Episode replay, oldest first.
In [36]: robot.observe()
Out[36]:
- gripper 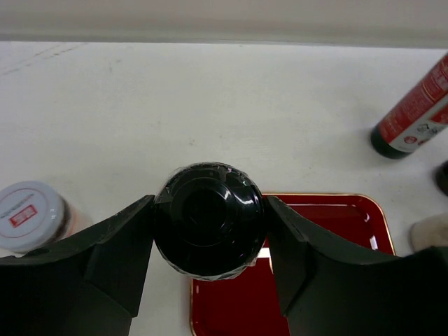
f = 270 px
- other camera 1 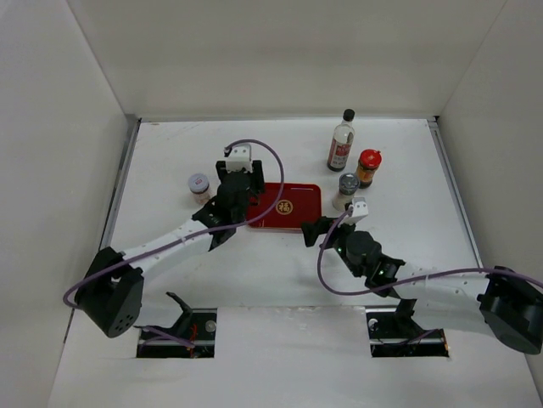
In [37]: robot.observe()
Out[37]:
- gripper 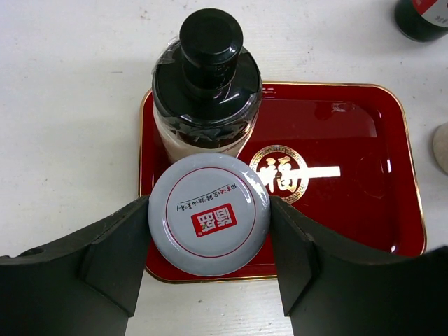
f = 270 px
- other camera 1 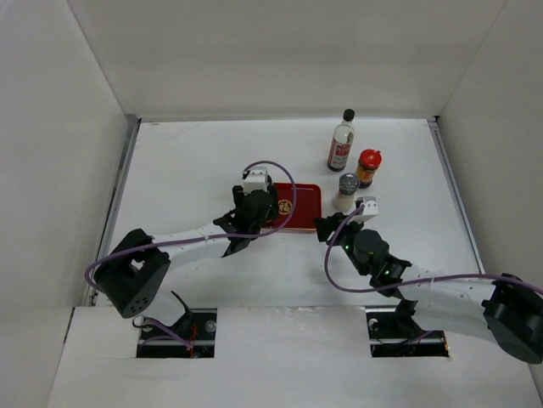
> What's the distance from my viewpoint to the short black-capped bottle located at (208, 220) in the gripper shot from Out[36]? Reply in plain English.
It's about 12.5 cm away.
